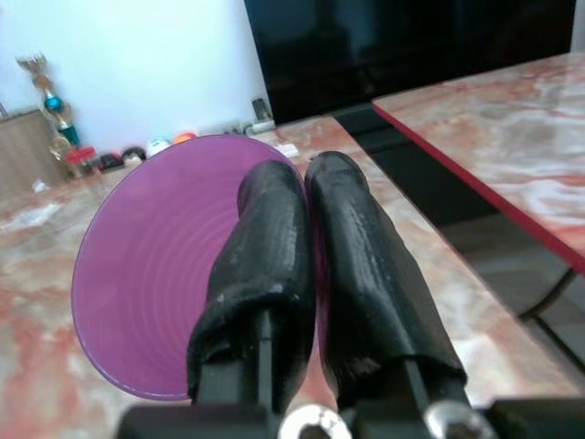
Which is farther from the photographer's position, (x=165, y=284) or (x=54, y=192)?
(x=54, y=192)

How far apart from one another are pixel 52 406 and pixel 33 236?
46.6 centimetres

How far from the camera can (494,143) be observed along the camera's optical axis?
478 millimetres

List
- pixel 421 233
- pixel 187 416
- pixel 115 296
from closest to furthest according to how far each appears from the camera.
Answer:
pixel 187 416, pixel 115 296, pixel 421 233

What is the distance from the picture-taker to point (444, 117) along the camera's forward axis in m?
0.615

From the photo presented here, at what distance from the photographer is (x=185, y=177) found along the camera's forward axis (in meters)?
0.126

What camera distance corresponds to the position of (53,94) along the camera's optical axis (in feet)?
4.629

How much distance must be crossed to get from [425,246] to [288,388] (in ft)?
0.998

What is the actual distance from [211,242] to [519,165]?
40.1 cm

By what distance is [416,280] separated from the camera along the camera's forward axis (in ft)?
0.235

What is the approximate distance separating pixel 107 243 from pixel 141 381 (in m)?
0.046

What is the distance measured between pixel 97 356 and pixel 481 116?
2.022ft

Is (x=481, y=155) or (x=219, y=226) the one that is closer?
(x=219, y=226)

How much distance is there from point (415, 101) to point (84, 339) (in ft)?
2.504

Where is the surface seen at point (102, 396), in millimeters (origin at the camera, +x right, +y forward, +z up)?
(-138, 271, -133)

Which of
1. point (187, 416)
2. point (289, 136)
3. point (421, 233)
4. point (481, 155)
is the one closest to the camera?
point (187, 416)

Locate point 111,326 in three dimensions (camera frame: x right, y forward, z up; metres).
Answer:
(-0.054, 0.111, -0.033)

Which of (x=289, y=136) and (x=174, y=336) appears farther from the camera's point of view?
(x=289, y=136)

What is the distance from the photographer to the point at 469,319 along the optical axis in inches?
10.18

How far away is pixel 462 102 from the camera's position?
664mm

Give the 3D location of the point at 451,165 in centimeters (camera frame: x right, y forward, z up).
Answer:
(20.5, 47.6, 6.5)

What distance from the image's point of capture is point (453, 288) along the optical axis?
0.289 m

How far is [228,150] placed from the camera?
4.62 inches
